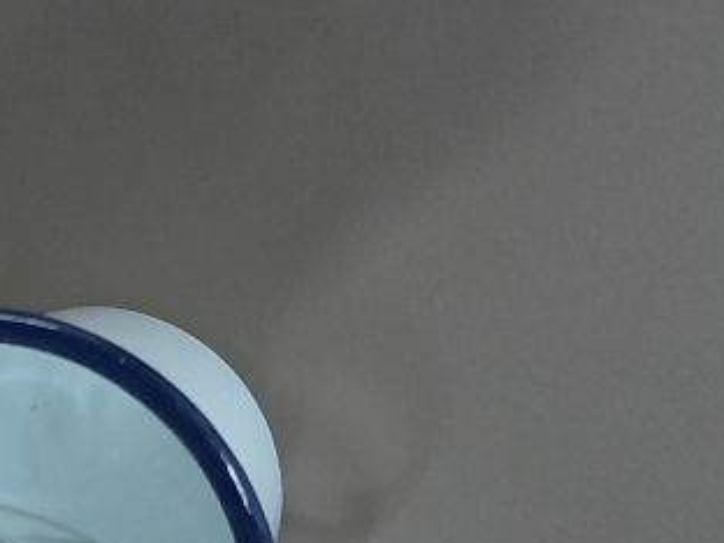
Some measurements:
Camera-to-point (242, 112) range? Measure in centimetres.
=> Point (242, 112) sits about 27.8 cm away.
Estimate how far from the lens point (161, 337) is. Measure in centimetres.
=> Around 26.9 cm.
Need the closer of point (701, 291) and point (196, 439) to the camera.
=> Looks like point (196, 439).
Depth to point (465, 31), please. Measure in centimetres.
=> I'd estimate 27.7 cm.
distance camera point (363, 379)
Measure in centimetres.
=> 28.2 cm.
